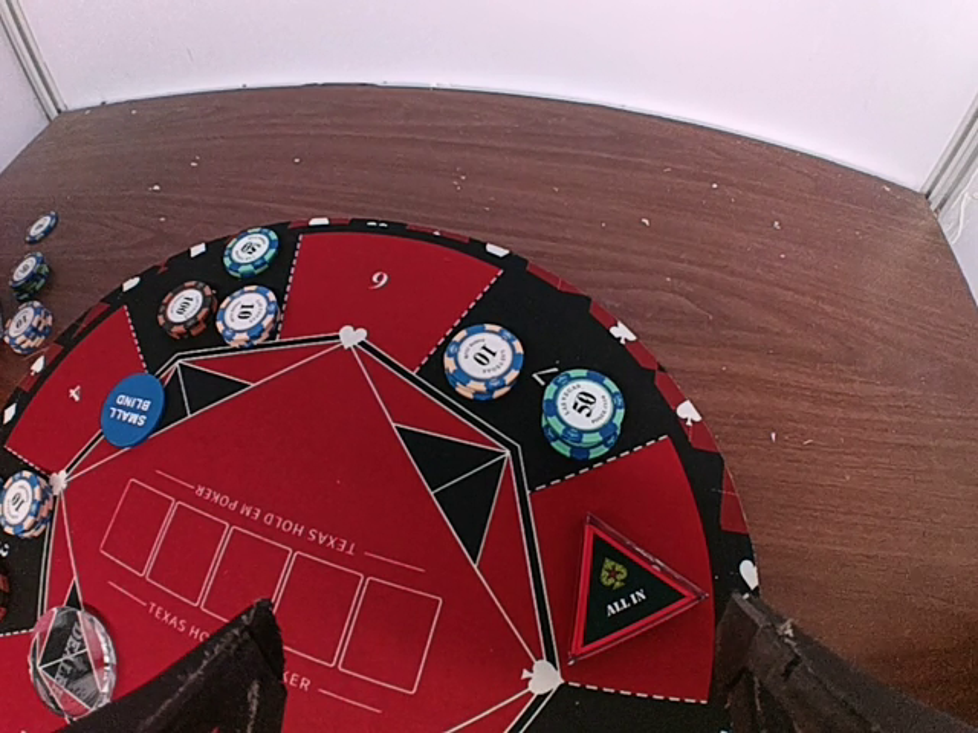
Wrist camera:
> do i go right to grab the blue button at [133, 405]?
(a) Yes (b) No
b
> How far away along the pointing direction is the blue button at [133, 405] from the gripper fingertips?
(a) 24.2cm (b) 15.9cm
b
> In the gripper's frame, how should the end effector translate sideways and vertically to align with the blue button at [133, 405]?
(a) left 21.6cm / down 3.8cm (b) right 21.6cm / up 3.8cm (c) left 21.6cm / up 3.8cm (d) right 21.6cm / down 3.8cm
a
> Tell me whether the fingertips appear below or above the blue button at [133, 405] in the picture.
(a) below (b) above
a
